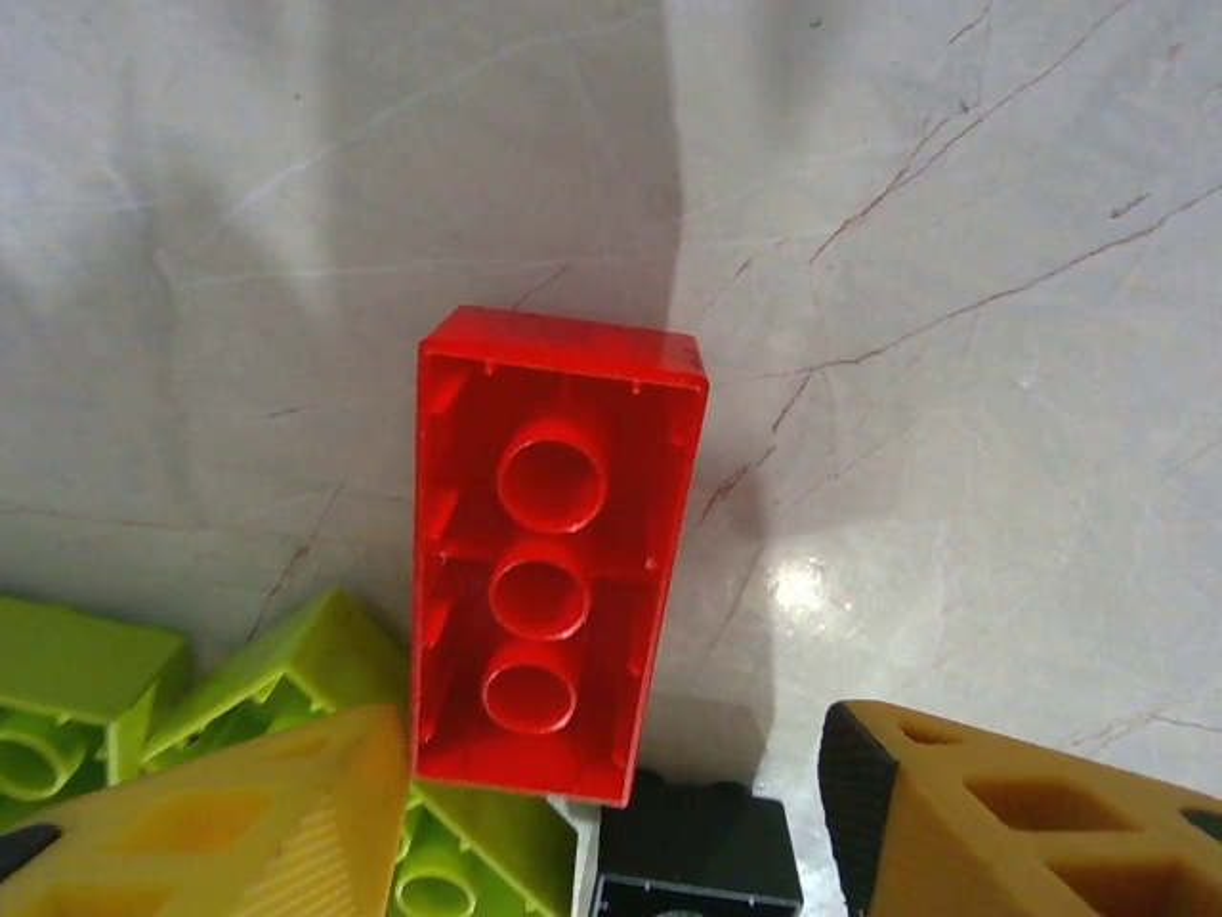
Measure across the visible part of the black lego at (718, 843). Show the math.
Actual span ≈ 3.2 cm
Edge pixels: (598, 843), (791, 843)
Apparent span = 791 − 598 = 193 px
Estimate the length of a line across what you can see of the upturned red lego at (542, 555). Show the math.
Actual span ≈ 3.2 cm
Edge pixels: (415, 537), (673, 574)
Apparent span = √((673 − 415)² + (574 − 537)²) = 261 px
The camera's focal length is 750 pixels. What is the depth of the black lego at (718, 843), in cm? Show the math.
Depth = focal length × actual span ÷ apparent span = 750 × 3.2 ÷ 193 = 12.4 cm
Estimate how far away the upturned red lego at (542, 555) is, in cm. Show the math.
Depth = focal length × actual span ÷ apparent span = 750 × 3.2 ÷ 261 = 9.2 cm
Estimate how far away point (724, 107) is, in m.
0.091
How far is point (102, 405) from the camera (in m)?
0.111
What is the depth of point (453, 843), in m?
0.117
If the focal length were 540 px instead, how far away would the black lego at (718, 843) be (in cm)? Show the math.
Depth = focal length × actual span ÷ apparent span = 540 × 3.2 ÷ 193 = 9.0 cm
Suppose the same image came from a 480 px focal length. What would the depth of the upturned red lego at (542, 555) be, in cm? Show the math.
Depth = focal length × actual span ÷ apparent span = 480 × 3.2 ÷ 261 = 5.9 cm
